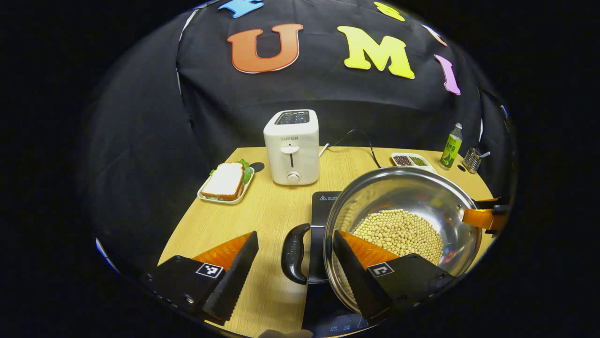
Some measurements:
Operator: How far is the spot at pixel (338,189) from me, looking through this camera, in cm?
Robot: I'd say 35cm.
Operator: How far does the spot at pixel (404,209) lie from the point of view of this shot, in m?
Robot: I'd say 0.21m.
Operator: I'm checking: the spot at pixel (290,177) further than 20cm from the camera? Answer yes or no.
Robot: yes
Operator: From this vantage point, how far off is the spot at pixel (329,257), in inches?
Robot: About 5in.
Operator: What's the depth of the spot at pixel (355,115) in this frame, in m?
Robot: 0.52m, roughly.
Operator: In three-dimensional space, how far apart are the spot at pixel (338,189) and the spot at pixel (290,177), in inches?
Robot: I get 5in.
